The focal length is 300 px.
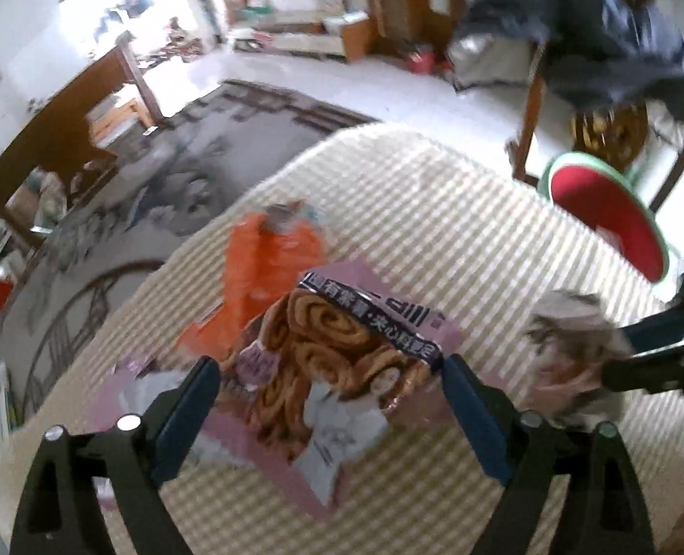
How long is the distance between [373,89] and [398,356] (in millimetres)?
2099

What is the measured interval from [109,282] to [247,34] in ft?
11.622

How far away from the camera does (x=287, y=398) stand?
0.387 ft

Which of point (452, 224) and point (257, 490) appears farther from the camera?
point (452, 224)

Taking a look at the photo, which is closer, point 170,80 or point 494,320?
point 494,320

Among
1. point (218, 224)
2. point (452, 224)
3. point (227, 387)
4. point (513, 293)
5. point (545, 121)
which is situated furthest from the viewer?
point (545, 121)

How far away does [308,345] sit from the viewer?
11.8 cm

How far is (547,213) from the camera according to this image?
0.213 meters

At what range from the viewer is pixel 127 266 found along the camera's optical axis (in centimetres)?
26.8

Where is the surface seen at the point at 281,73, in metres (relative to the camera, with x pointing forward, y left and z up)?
(2.145, 0.507, 1.768)

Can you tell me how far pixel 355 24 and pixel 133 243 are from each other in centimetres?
246.5

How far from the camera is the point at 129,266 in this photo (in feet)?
0.876

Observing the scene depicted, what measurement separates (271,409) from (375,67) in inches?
98.11

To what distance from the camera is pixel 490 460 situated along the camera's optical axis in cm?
6.7

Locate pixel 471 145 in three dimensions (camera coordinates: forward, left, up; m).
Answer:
(1.356, -0.674, 0.683)

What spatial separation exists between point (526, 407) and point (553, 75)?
570 millimetres

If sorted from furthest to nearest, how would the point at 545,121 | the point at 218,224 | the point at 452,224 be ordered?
the point at 545,121, the point at 218,224, the point at 452,224

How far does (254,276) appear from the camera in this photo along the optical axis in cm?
15.9

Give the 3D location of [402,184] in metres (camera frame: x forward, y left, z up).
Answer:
(0.251, -0.053, 0.081)

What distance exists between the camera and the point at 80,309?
0.254m

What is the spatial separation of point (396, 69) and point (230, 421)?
8.009 feet

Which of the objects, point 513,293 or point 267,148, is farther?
point 267,148

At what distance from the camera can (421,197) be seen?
0.240 meters
